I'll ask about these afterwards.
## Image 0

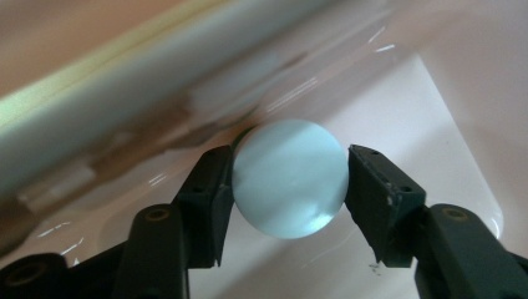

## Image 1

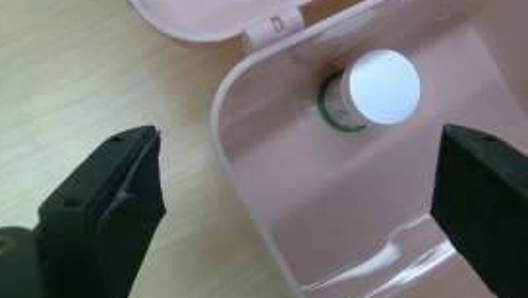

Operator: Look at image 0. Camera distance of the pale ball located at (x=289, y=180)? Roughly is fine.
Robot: 3 inches
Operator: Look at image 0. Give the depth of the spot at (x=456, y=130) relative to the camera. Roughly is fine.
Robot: 6 inches
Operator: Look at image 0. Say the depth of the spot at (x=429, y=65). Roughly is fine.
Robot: 6 inches
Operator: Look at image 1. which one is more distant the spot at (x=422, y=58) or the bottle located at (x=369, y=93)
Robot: the spot at (x=422, y=58)
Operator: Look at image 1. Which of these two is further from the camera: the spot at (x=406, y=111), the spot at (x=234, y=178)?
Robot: the spot at (x=406, y=111)
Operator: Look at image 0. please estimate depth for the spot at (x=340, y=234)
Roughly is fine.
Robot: 6 inches
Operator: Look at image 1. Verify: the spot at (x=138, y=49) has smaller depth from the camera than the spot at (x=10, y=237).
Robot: no
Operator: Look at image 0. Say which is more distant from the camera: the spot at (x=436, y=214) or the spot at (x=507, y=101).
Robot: the spot at (x=507, y=101)
